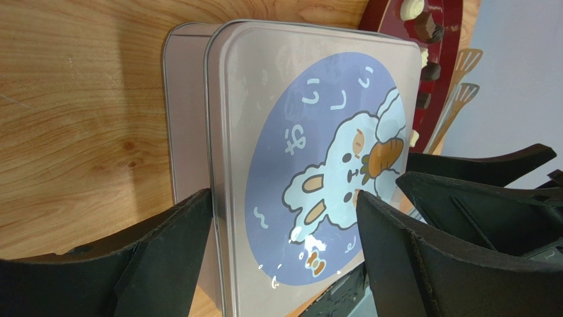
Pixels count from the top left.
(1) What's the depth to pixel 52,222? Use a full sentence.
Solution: The range from the camera to pixel 52,222 is 0.141 metres.
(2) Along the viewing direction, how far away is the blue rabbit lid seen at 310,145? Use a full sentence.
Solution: From the lens, the blue rabbit lid seen at 310,145 is about 0.166 metres away.
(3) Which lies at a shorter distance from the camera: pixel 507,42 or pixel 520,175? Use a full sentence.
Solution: Checking pixel 507,42 against pixel 520,175, the one with less depth is pixel 520,175.
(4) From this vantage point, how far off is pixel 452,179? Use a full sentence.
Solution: The z-distance from the camera to pixel 452,179 is 0.194 metres.
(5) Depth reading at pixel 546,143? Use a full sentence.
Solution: The distance from the camera to pixel 546,143 is 0.594 metres.
